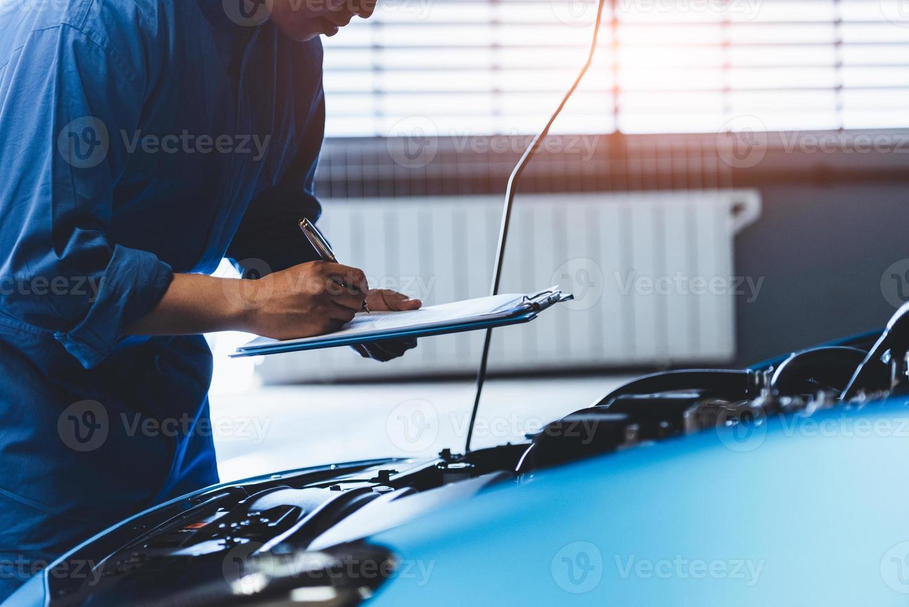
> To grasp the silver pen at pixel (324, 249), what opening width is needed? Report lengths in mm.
The silver pen at pixel (324, 249): about 13 mm.
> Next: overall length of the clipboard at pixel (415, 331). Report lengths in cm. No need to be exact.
Around 27 cm, longest side.
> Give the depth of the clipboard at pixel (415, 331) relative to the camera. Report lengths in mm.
Roughly 761 mm.
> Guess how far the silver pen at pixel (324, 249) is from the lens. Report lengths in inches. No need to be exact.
37 in from the camera.
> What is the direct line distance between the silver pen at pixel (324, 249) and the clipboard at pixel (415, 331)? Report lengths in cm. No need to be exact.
21 cm or so.
